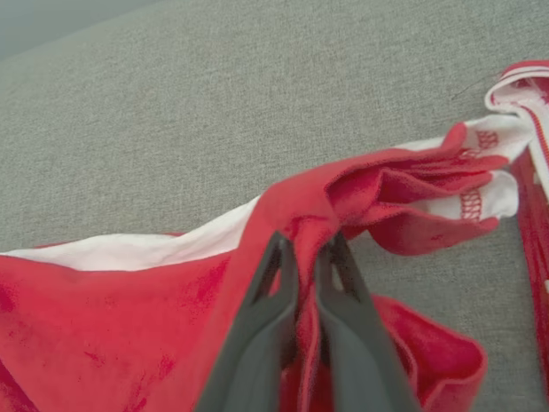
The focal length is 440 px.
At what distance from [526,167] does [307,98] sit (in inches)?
4.59

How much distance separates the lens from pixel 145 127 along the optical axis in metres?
0.276

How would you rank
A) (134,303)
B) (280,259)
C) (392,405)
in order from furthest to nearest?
(134,303) > (280,259) > (392,405)

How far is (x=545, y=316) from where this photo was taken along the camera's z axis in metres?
0.160

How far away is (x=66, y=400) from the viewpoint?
18.6cm

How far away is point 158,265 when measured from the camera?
0.210 m

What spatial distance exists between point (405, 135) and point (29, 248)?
0.223 meters

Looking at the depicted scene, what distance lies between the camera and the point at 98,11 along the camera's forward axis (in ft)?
2.270

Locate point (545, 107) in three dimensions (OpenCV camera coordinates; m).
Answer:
(0.105, -0.038, 0.166)

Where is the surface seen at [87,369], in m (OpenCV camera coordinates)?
(-0.081, 0.070, 0.189)

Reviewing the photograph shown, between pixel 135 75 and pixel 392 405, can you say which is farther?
pixel 135 75

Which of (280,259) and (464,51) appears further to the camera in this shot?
(464,51)

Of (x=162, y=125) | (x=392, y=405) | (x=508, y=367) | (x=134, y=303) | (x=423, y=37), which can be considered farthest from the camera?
(x=162, y=125)

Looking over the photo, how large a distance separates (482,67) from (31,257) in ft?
0.834

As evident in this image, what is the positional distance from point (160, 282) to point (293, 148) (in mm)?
95

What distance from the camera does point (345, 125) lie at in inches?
8.90

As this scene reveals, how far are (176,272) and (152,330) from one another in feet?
0.087

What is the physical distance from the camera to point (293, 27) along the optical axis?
26.8cm

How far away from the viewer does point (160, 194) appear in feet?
0.826

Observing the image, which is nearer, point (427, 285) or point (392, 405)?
point (392, 405)

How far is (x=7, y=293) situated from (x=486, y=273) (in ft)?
0.738

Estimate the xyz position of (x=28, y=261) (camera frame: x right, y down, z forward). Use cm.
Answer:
(-12.6, 2.8, 22.5)

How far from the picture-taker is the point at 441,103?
21.2 cm
